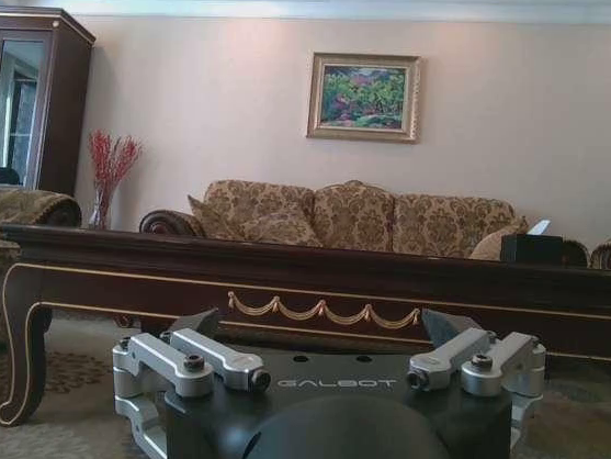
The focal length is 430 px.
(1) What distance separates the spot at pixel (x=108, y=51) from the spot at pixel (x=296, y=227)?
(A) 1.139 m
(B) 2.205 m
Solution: B
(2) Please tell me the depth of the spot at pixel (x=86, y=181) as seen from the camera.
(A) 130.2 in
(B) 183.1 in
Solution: A
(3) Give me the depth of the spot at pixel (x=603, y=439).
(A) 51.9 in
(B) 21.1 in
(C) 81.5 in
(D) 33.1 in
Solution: A
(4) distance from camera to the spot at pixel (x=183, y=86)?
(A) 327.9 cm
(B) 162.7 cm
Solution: A
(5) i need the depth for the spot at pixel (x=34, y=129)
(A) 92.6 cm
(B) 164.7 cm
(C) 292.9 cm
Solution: C
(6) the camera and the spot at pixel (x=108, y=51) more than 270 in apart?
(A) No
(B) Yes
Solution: A
